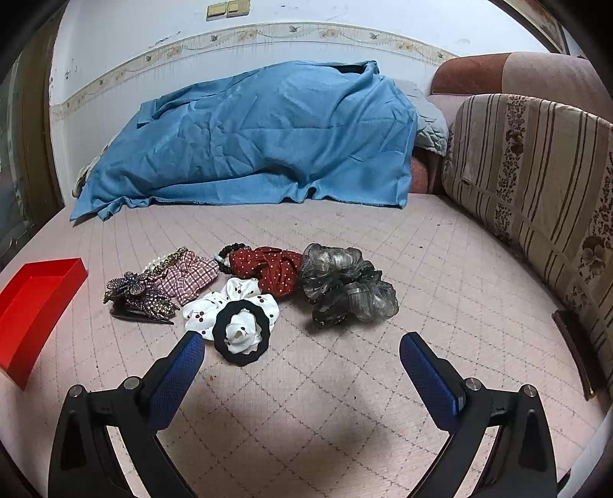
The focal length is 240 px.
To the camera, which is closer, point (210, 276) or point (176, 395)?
point (176, 395)

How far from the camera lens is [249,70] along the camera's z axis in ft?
2.049

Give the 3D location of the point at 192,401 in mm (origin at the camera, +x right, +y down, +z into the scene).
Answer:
(-89, 112, 152)

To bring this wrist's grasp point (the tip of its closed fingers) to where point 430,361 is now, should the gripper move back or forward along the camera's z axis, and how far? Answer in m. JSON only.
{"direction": "back", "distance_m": 0.051}

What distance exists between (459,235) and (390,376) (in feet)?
1.158

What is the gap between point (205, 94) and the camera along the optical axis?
2.031 feet

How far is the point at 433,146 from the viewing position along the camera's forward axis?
0.513m

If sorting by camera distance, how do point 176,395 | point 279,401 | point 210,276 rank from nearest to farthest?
point 176,395, point 279,401, point 210,276

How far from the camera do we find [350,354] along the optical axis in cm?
19.8

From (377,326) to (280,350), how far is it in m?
0.099

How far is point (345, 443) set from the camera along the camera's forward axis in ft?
0.424

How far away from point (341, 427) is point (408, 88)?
85.9cm

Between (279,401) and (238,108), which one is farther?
(238,108)

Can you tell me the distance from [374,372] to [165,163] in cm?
61.5

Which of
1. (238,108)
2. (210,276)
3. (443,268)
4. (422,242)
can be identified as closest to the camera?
(210,276)

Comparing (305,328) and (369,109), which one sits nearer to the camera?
(305,328)

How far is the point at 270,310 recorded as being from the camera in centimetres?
21.4

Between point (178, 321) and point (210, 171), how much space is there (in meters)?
0.410

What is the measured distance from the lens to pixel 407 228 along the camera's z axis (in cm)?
39.8

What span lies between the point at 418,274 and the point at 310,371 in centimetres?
19.8

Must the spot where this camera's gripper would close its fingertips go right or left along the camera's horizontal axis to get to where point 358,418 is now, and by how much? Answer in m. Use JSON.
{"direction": "right", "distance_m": 0.041}

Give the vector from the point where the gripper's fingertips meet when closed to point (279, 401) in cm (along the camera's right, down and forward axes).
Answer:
(-1.9, 7.1, 3.1)

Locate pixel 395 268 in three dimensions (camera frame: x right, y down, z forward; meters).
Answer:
(0.125, 0.006, 0.301)

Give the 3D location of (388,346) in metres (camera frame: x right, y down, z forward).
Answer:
(0.081, 0.078, 0.202)

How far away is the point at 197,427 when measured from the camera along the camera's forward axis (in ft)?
0.438

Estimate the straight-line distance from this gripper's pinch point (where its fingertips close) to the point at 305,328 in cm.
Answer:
9.9

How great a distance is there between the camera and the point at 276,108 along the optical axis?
1.481 ft
